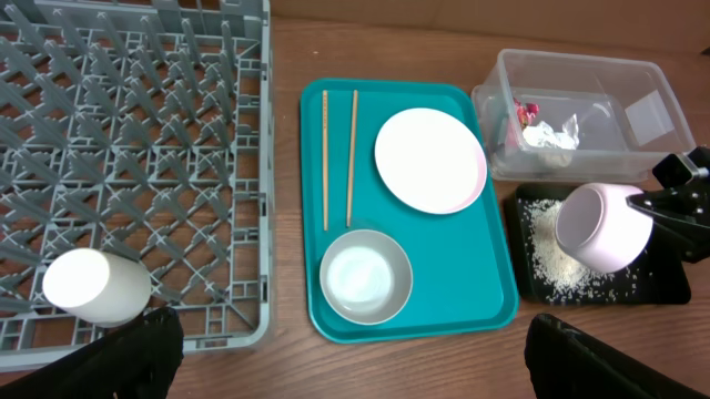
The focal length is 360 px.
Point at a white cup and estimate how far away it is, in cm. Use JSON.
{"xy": [94, 283], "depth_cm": 33.5}
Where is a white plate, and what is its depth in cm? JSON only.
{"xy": [429, 159], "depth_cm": 58.8}
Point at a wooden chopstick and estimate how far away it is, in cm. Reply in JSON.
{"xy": [353, 126], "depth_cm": 58.4}
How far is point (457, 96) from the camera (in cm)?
63.9
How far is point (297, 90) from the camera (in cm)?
59.7
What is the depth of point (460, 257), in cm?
53.9
